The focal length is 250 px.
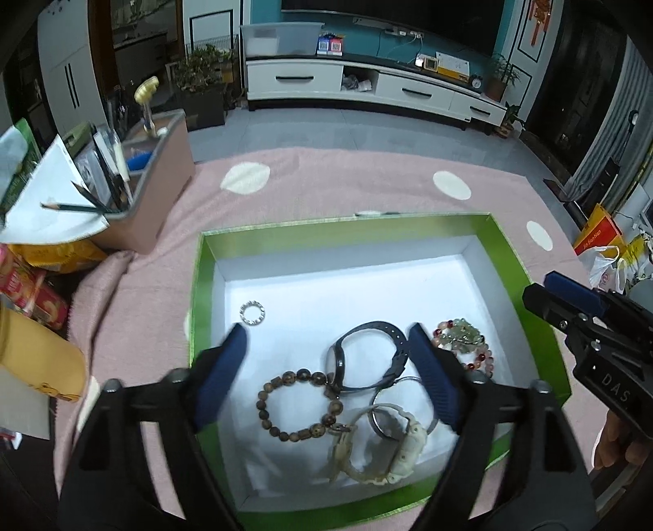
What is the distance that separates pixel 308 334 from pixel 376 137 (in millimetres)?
1403

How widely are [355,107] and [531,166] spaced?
165.6cm

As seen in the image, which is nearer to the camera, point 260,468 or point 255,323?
point 260,468

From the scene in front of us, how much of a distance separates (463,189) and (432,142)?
1.31 meters

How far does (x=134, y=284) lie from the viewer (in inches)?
8.47

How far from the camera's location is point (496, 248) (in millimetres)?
216

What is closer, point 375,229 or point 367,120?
point 375,229

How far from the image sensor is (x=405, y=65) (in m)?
1.34

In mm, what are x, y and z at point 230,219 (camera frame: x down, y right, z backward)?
(-47, -113, -279)

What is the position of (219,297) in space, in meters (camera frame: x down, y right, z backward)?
(0.033, -0.092, -0.201)

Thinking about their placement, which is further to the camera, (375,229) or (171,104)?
(171,104)

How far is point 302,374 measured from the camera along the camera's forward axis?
0.18 meters

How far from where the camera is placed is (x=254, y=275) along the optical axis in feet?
0.74

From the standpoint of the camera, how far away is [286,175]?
329mm

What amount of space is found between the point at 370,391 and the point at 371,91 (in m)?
1.77

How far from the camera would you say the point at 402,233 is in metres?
0.22

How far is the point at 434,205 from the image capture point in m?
0.33
